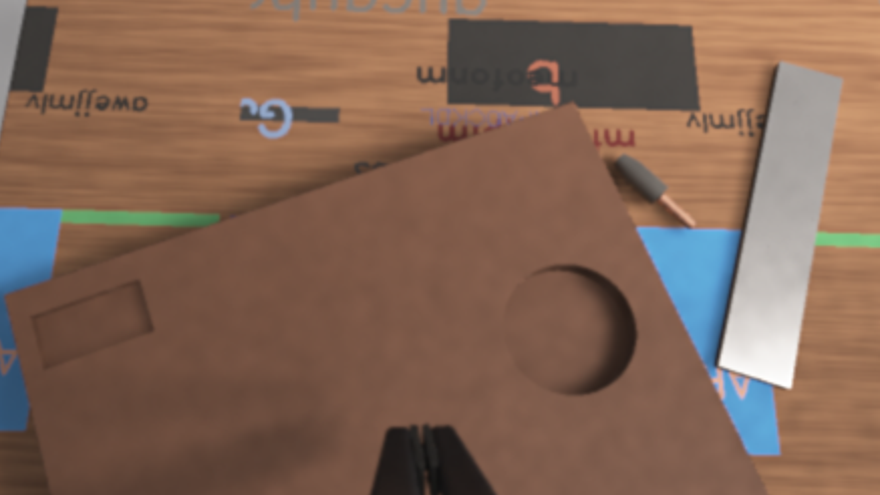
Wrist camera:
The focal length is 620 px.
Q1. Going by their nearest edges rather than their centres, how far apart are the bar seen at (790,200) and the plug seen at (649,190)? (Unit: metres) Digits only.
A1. 0.02

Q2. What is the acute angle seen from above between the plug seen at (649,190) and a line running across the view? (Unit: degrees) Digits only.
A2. 46

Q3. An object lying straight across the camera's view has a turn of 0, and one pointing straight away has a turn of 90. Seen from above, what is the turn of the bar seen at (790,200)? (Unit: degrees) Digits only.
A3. 73

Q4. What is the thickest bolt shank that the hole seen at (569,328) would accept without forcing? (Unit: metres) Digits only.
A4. 0.04

